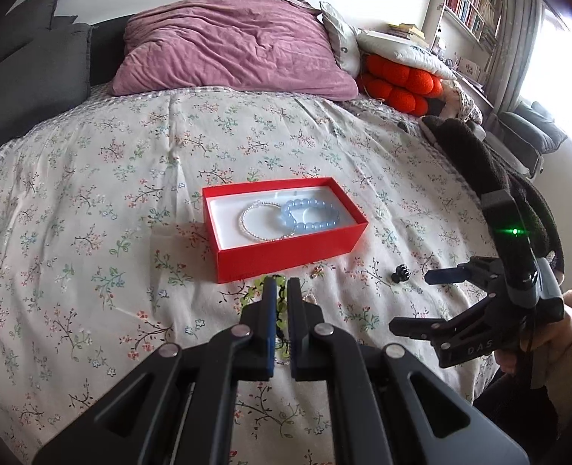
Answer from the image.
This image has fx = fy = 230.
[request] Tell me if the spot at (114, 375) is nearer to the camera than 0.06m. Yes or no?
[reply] no
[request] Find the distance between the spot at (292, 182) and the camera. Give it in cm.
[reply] Its depth is about 29.6cm.
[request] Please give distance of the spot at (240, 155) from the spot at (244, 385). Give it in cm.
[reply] Best guess: 34.5cm.
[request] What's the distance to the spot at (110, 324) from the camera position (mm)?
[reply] 168mm from the camera.
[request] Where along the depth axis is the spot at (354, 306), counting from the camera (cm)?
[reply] Somewhere near 25.4cm.
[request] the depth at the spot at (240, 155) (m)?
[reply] It's 0.382m away.
